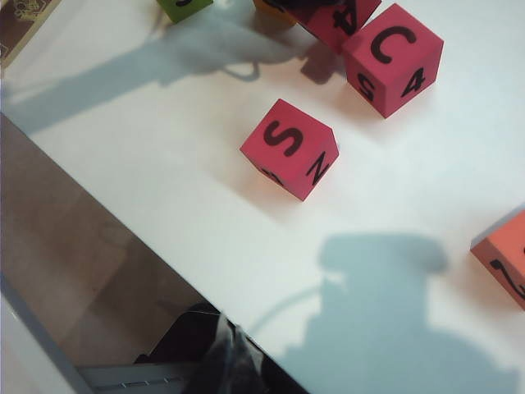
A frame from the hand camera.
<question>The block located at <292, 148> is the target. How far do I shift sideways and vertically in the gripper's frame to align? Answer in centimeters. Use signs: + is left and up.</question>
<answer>[-2.3, -3.0]</answer>
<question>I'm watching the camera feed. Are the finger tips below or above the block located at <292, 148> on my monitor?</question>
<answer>Below</answer>
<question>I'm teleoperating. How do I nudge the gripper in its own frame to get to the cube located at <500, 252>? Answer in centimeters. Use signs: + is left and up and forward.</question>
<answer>[-14.1, -5.9, 10.8]</answer>
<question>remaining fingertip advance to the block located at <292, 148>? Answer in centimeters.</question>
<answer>18.7</answer>
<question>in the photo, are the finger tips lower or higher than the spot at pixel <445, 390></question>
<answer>Higher</answer>
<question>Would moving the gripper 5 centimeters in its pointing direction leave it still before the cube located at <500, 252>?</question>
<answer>Yes</answer>
